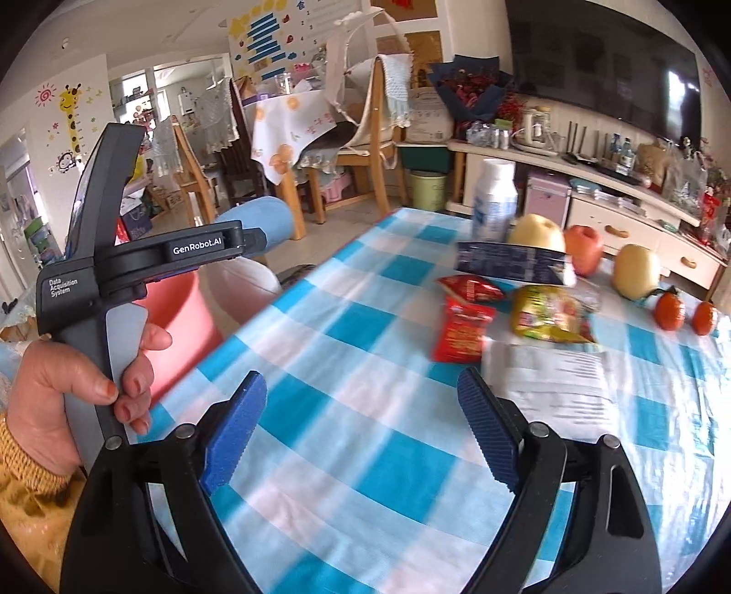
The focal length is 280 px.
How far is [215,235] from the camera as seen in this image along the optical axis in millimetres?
134

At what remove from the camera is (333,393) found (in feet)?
0.741

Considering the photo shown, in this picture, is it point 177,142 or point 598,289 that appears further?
point 177,142

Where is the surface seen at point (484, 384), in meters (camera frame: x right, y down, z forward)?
(0.046, 0.032, 0.094)

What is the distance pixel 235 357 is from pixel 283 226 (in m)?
0.498

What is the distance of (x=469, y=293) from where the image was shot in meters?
0.272

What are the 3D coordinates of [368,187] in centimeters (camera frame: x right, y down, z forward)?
(4.8, -78.1, 186.3)

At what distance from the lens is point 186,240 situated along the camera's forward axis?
12.1 cm

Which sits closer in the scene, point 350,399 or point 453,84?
point 350,399

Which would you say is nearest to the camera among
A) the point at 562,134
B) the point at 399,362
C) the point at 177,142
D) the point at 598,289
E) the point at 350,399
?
the point at 350,399

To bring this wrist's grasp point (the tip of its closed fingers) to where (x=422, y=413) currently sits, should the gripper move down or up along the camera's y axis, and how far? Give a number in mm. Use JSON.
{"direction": "down", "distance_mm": 54}

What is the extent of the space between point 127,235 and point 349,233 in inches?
95.71

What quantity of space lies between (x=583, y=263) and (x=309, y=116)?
50.95 inches

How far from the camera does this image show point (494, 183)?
29.7 cm

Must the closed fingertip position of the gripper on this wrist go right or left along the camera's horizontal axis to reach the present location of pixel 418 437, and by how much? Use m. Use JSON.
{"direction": "right", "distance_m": 0.041}

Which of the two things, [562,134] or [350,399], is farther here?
[562,134]

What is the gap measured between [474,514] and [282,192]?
141.6 centimetres

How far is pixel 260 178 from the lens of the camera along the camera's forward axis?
4.255 ft

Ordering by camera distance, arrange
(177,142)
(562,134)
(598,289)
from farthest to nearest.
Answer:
1. (177,142)
2. (562,134)
3. (598,289)

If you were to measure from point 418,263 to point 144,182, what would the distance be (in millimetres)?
3238

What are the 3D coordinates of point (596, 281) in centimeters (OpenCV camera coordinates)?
(33.2, -2.4, 29.1)

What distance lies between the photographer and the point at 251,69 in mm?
1704

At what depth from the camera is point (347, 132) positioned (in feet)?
4.197

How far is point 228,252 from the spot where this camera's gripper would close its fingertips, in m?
0.097

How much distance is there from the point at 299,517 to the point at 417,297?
0.248m

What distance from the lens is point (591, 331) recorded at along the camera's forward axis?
217 millimetres

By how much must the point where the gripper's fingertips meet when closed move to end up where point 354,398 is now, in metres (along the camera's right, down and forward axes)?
(-0.007, 0.046, 0.092)
